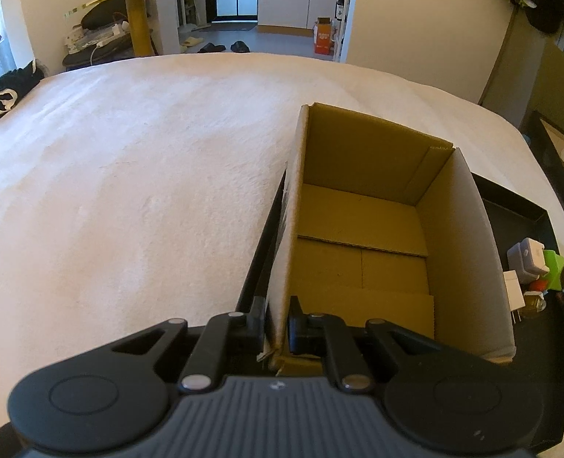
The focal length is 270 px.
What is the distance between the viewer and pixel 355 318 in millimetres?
192

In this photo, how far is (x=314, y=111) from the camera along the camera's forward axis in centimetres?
20.7

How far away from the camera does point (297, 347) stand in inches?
3.62

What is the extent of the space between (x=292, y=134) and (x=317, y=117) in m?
0.148

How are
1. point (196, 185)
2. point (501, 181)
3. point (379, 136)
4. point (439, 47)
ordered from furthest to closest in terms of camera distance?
point (439, 47) > point (501, 181) > point (196, 185) > point (379, 136)

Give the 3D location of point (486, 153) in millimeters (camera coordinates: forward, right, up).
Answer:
(392, 382, 145)

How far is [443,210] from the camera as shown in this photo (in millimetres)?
215

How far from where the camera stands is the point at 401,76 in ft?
4.154

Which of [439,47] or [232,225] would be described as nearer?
[232,225]

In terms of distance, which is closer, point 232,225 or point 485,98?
point 232,225

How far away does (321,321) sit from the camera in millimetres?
97

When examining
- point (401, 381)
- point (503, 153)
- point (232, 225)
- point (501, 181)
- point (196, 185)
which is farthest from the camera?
point (503, 153)

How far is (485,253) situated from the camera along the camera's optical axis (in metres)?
0.150

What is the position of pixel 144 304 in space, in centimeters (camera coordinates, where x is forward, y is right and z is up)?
(20.5, -11.7, -6.3)

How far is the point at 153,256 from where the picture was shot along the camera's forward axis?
23.2 centimetres

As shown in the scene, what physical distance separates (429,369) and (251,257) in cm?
19.2

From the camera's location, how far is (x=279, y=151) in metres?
0.328

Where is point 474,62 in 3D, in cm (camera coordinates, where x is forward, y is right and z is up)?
(103.7, 109.1, 95.0)

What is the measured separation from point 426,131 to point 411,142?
0.852ft

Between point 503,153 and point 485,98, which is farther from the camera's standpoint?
point 485,98

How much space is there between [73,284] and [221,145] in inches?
9.47

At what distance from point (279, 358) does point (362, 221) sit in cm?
16.9

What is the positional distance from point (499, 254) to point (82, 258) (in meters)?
0.470
